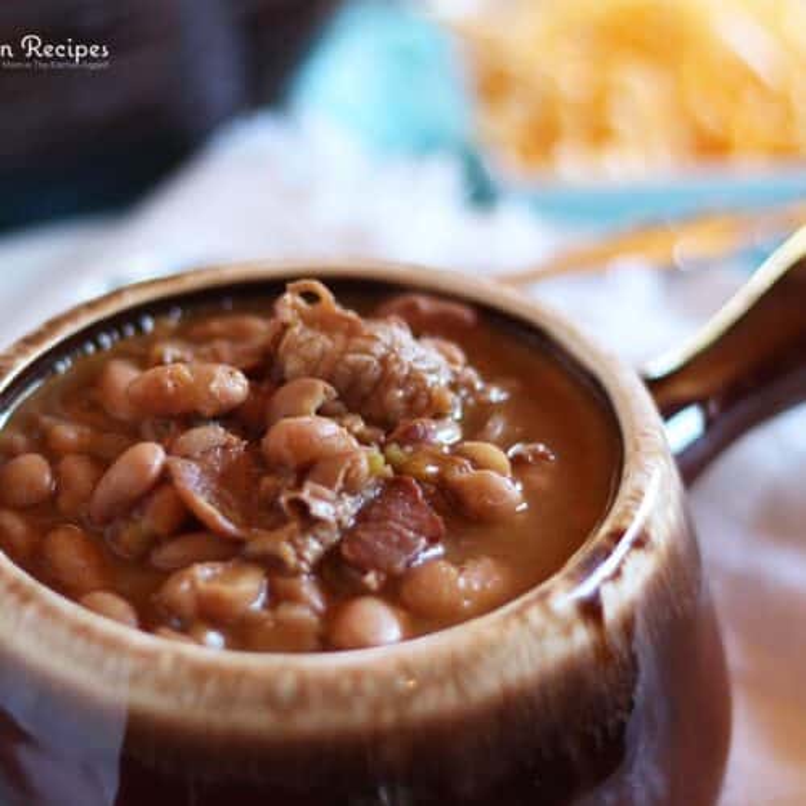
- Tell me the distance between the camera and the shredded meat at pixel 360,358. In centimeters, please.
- 26.6cm
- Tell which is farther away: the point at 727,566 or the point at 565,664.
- The point at 727,566
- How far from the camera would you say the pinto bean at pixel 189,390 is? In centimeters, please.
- 25.9cm
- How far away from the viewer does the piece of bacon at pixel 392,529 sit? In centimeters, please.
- 24.3cm
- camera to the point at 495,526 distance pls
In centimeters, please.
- 25.0cm
